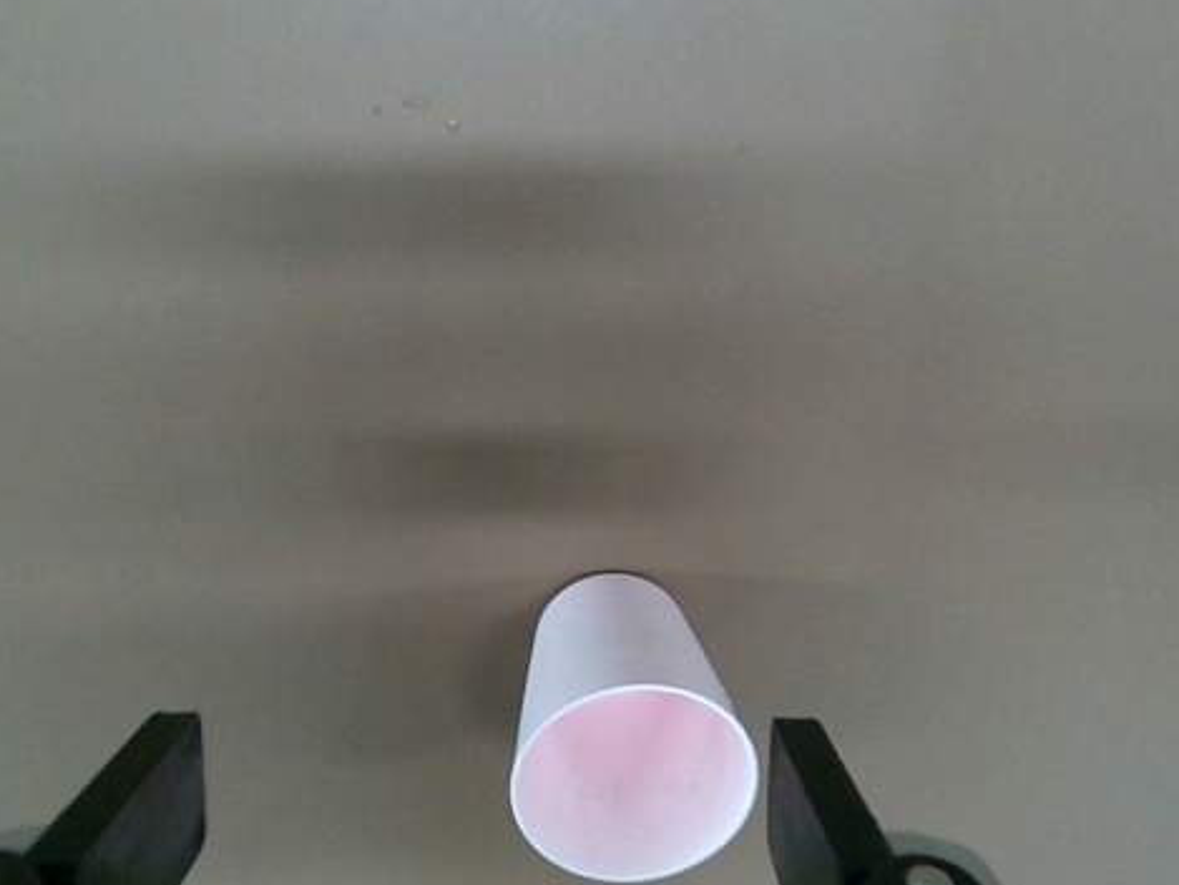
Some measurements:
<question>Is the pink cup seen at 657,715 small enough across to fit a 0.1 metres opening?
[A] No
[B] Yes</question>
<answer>B</answer>
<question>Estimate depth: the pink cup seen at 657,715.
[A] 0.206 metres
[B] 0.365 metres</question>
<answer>B</answer>
